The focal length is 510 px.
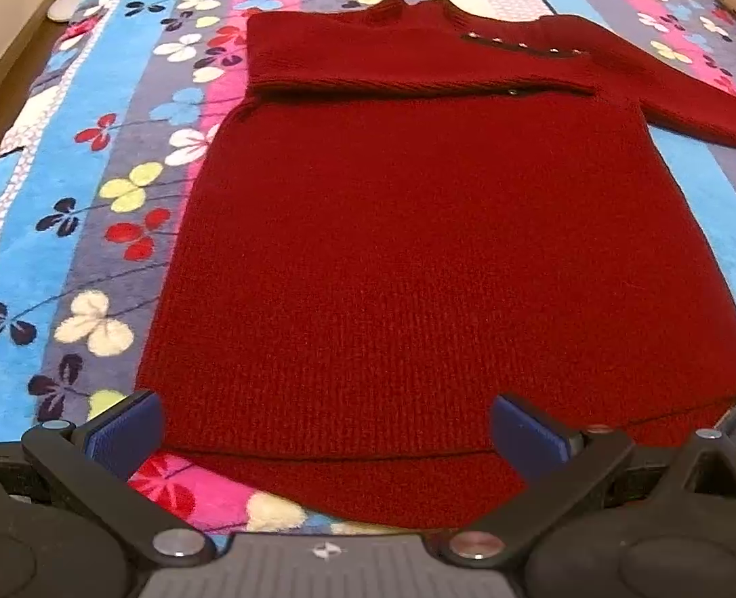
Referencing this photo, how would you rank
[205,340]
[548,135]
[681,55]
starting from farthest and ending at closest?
[681,55] > [548,135] > [205,340]

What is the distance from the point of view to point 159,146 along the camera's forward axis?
47.9 cm

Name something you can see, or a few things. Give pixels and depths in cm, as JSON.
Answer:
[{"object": "fleece blanket", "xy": [88, 201], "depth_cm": 43.6}, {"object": "dark red knitted sweater dress", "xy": [413, 255], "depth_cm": 41.2}]

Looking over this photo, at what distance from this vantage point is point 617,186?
18.08 inches

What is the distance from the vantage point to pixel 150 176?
0.455m

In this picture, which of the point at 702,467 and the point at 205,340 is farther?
the point at 205,340

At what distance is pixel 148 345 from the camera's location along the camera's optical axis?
35.8 cm

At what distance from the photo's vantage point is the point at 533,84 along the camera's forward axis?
52.2 centimetres

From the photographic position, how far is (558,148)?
0.481 m

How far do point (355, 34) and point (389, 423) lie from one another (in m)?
0.448

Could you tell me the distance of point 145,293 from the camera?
386mm

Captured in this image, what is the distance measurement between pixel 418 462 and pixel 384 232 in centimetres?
18.9

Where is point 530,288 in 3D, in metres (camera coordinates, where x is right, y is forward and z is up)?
(0.133, 0.400, 0.008)

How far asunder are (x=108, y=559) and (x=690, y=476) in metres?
0.097

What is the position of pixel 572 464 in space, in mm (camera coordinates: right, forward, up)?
(38, 85, -31)

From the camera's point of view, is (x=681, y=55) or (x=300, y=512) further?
(x=681, y=55)

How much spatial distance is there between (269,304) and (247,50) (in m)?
0.347

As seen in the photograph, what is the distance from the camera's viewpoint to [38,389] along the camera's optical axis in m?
0.338
